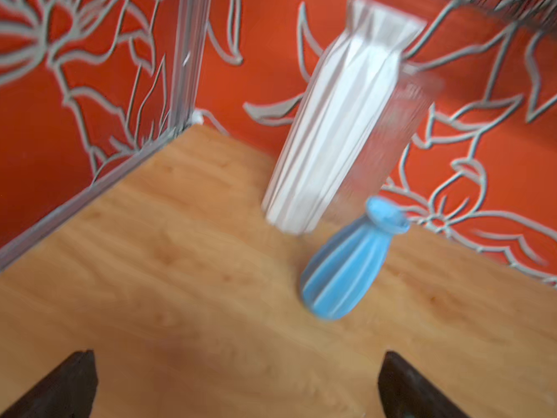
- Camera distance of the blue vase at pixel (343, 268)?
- 0.250 metres
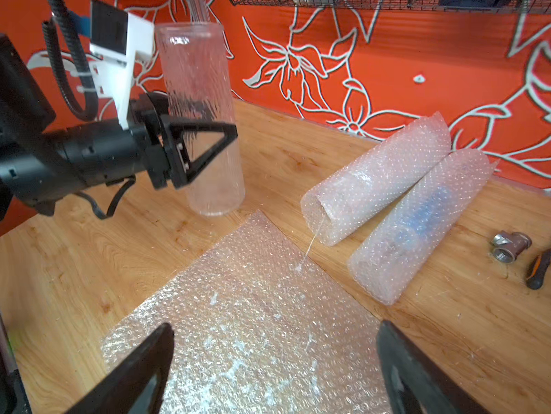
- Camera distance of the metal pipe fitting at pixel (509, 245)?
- 0.349 metres
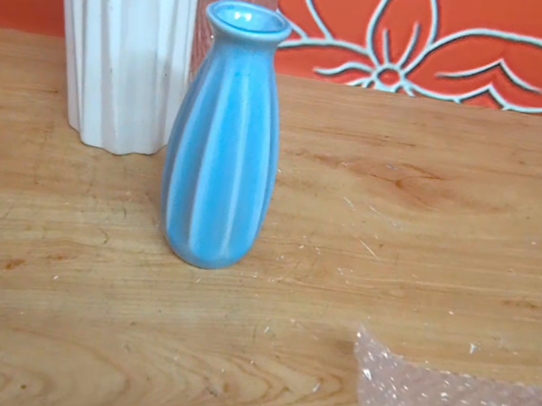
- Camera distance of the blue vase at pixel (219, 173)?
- 0.241 metres
